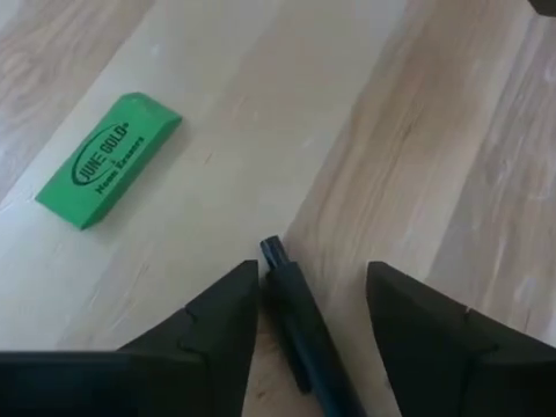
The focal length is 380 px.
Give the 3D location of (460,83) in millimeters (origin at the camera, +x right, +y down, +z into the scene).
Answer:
(49, -33, 101)

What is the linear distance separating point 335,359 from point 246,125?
0.061 metres

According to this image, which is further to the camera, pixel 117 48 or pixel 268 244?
pixel 117 48

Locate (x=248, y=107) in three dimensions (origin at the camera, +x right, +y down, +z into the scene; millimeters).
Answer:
(-8, -27, 101)

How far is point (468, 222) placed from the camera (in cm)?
9.0

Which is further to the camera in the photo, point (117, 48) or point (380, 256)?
point (117, 48)

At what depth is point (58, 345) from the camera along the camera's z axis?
8.6cm

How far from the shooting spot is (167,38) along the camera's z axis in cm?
10.9

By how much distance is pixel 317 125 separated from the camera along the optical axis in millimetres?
98

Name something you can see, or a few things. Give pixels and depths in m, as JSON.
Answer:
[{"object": "wooden desk", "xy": [451, 151], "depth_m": 0.096}, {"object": "black pen", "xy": [304, 324], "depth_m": 0.081}]

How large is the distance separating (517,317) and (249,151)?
0.240 ft

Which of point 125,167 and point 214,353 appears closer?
point 214,353

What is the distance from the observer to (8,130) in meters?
0.103

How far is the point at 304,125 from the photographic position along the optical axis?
0.098 m

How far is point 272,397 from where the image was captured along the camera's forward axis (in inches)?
3.18

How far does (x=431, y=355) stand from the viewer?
6.6 centimetres

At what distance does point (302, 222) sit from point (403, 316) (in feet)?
0.099

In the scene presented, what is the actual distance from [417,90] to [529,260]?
0.165 feet
